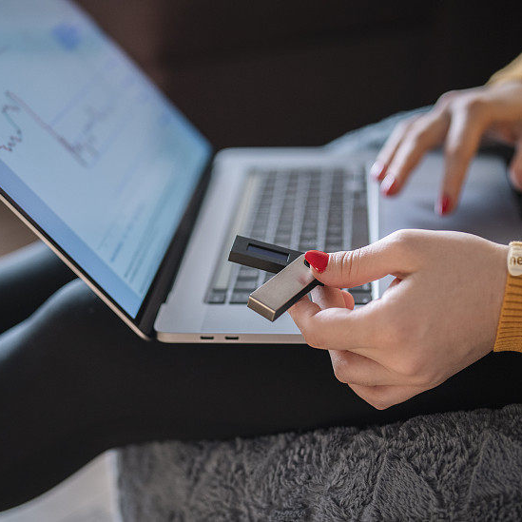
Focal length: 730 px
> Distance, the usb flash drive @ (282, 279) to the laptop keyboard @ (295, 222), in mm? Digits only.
172
